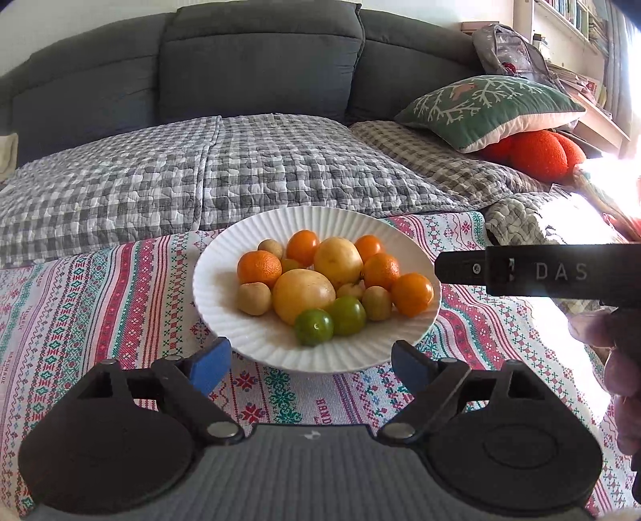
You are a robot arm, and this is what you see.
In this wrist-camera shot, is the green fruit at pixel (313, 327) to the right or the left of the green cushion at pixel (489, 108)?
left
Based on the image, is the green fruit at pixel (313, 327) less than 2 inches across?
yes
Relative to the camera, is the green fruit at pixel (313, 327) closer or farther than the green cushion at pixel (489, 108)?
closer
